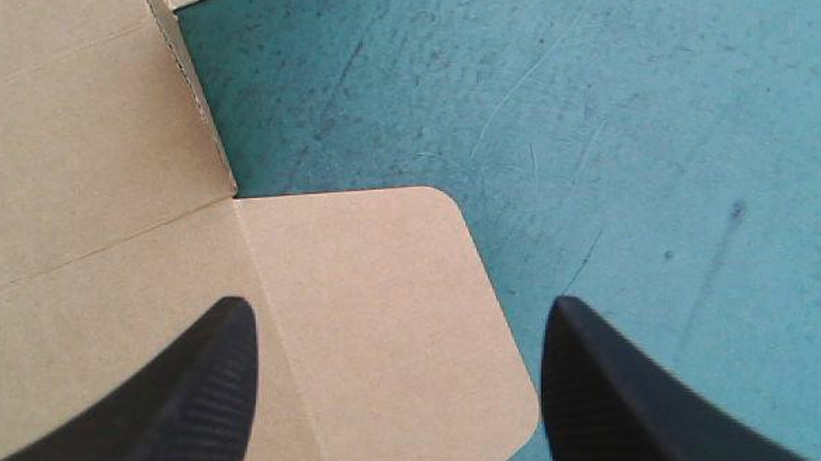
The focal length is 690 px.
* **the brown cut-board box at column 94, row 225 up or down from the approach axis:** down
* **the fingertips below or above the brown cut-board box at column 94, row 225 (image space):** below
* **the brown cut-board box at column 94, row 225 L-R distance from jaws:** left: 14 centimeters
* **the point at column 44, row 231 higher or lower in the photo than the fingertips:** higher
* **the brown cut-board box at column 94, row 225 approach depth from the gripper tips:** 20 centimeters
